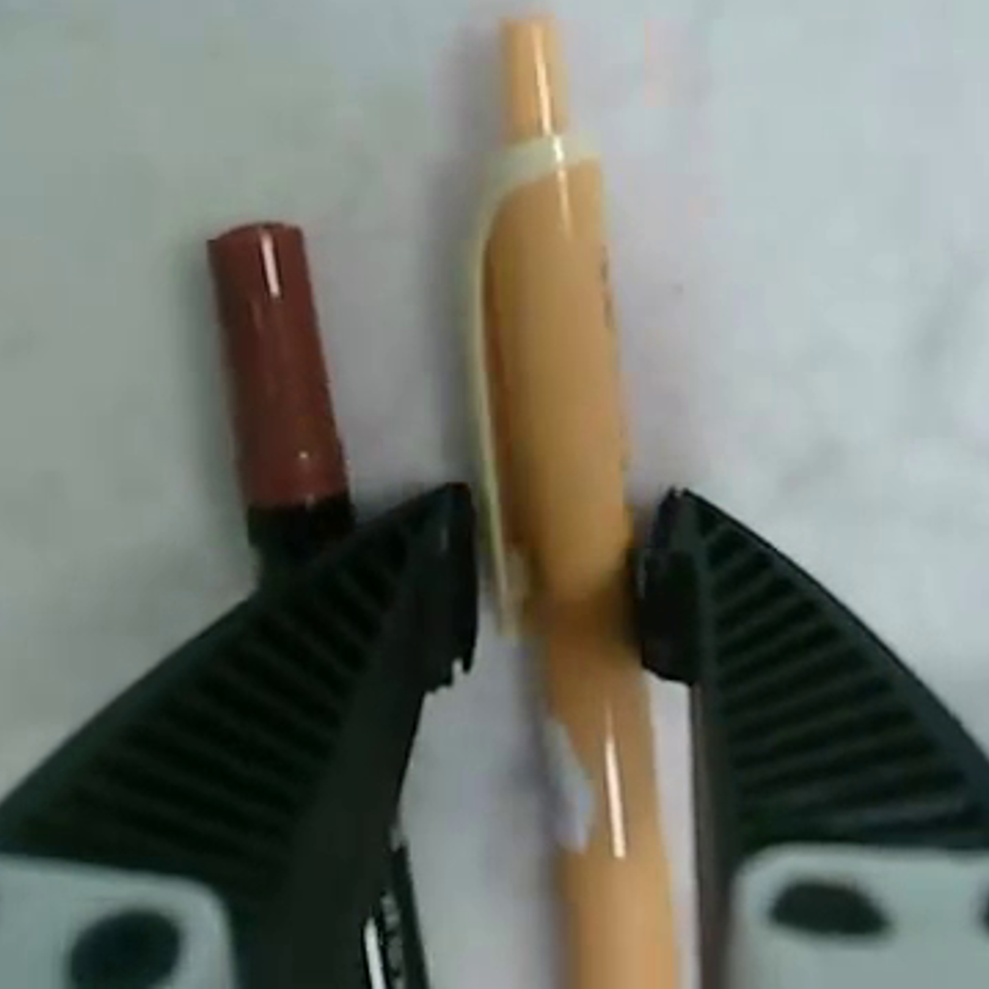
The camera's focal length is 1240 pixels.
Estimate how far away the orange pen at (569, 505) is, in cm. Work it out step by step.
True size ≈ 1.5 cm
Endpoints: (488, 513), (625, 500)
Size in pixels = √((625 - 488)² + (513 - 500)²) = 138 px
Depth = focal length × true size / size in pixels = 1240 × 1.5 / 138 = 13.5 cm
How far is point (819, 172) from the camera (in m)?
0.132
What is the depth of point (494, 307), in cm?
13.2
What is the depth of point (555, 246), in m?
0.127
